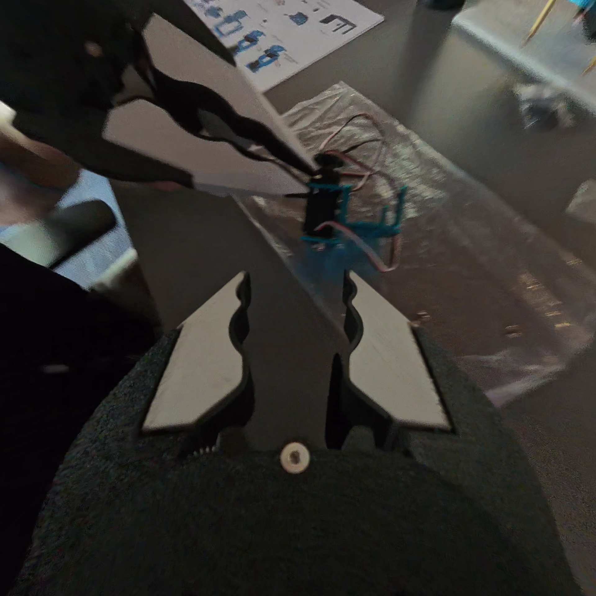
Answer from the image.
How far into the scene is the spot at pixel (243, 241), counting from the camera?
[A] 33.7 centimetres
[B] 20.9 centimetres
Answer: B
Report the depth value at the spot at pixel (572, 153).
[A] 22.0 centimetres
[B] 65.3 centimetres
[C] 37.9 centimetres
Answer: A
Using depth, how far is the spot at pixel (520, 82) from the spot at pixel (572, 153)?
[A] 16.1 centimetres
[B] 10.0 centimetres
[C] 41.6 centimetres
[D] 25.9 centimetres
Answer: B
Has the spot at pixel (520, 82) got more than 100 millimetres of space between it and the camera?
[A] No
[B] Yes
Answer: B
